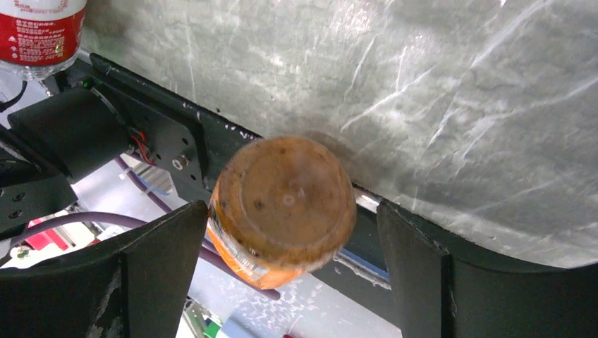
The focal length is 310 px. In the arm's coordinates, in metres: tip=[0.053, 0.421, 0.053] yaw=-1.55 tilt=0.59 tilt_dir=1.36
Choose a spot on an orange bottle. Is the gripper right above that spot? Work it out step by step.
Orange bottle: pixel (283, 209)
Where the gripper would land: (292, 205)
Offset right in the image ≈ 0.000 m
Offset up in the image ≈ 0.004 m
Image right, in the arm's axes = (cos(yaw), sin(yaw)) = (cos(-1.55), sin(-1.55)) = (0.021, -1.000)
Image up, in the arm's axes = (-sin(yaw), cos(yaw)) = (1.000, 0.021)
Move = offset right × image right + offset up × image up = 0.000 × (0.021, -1.000) + 0.004 × (1.000, 0.021) = (0.004, 0.000) m
New position = tip + move = (0.053, 0.421) + (0.004, 0.000) = (0.057, 0.421) m
Distance to move = √(0.004² + 0.000²) = 0.004 m
Lined up (within 0.02 m)? 0.004 < 0.02, so yes
